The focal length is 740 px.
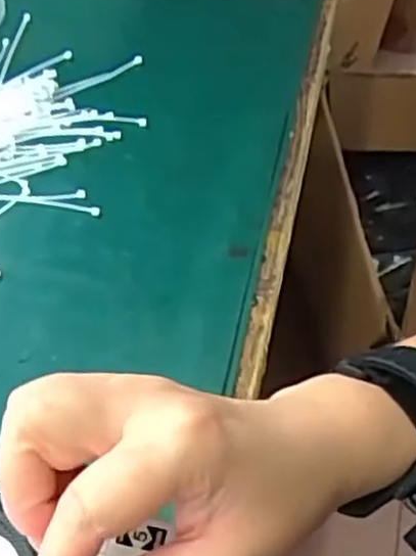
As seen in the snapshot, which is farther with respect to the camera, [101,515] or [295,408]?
[295,408]

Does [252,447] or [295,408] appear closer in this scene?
[252,447]

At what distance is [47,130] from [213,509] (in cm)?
33.2

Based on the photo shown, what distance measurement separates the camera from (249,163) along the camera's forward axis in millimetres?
493

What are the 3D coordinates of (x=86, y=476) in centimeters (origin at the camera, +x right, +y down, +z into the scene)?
(-3.7, 6.0, 21.6)

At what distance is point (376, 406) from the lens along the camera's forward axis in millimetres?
291

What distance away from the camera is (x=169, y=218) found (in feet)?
1.48

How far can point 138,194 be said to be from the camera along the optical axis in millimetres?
462

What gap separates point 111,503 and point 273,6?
50.8cm

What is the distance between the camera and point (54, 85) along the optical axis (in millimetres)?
515

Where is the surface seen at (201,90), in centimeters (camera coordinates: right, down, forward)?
(-0.6, -13.0, 54.7)

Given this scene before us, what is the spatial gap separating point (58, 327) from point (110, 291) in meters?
0.04

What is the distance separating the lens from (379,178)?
1396 mm

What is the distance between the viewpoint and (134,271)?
0.42 meters

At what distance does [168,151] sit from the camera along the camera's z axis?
497 mm

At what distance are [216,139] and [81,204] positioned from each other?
10.9cm

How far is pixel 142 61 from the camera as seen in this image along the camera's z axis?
0.55 m

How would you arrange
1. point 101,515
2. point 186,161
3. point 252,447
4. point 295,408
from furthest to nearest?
1. point 186,161
2. point 295,408
3. point 252,447
4. point 101,515

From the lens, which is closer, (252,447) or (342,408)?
(252,447)

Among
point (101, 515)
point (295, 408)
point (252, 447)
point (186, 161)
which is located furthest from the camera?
point (186, 161)

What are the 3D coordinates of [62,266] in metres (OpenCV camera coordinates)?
(-0.083, -0.006, 0.422)

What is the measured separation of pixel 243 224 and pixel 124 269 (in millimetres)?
80

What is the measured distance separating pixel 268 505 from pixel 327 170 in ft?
3.13
